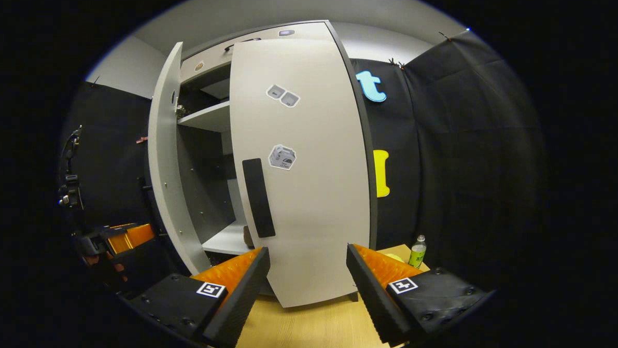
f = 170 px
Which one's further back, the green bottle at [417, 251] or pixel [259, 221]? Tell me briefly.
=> Farther: the green bottle at [417, 251]
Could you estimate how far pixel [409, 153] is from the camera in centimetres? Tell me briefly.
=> It's roughly 94 centimetres from the lens.
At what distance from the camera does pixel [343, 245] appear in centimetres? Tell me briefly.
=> Pixel [343, 245] sits about 35 centimetres away.
